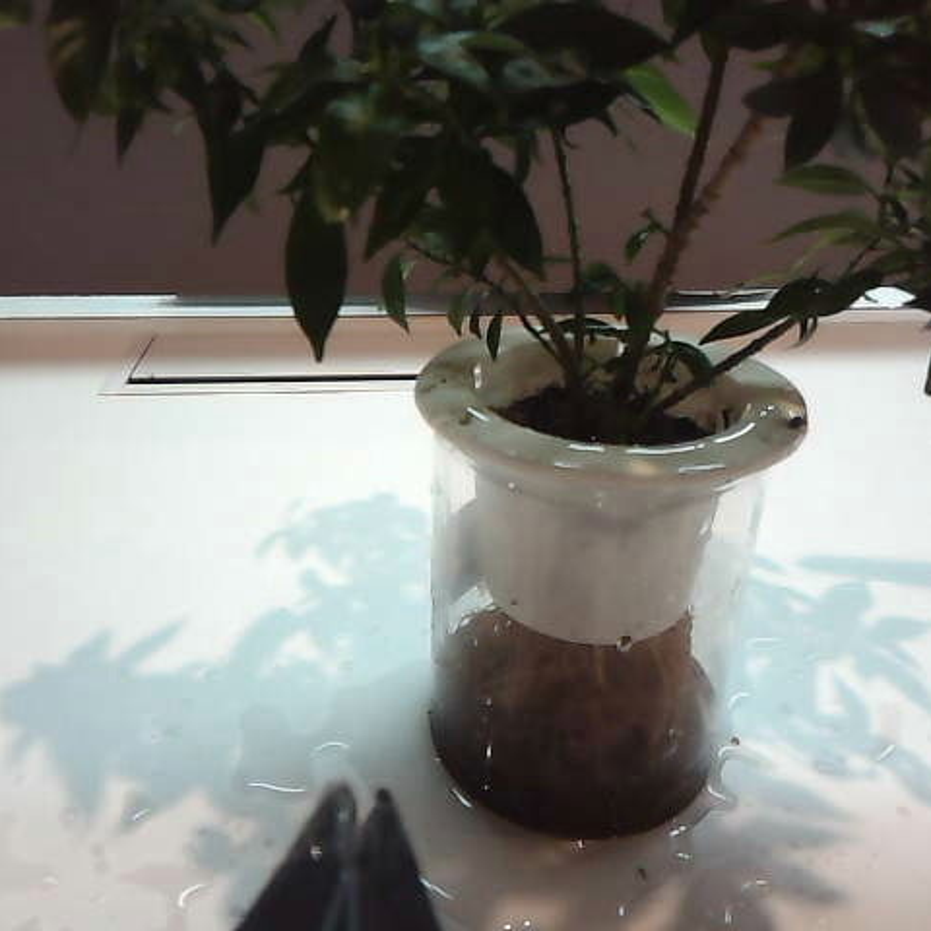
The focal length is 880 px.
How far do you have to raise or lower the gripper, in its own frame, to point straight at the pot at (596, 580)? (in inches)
Down: 2.7 inches

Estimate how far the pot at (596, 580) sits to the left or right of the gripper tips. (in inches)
Right: 2.0 inches

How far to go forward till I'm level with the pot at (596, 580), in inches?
5.4 inches

